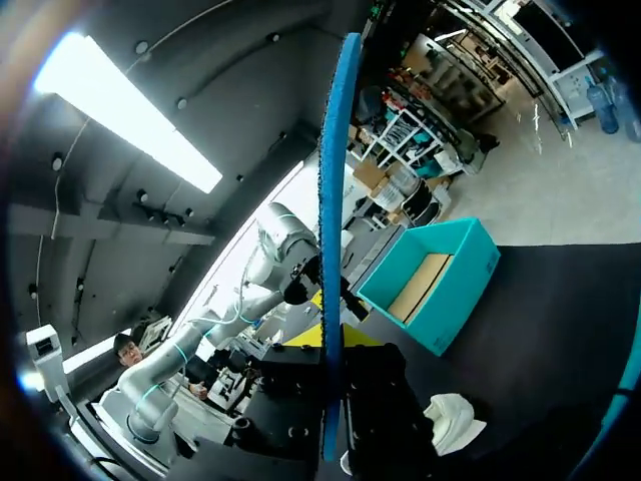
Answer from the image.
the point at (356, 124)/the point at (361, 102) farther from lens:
point at (356, 124)
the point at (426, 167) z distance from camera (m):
3.38
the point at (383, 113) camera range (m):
2.89
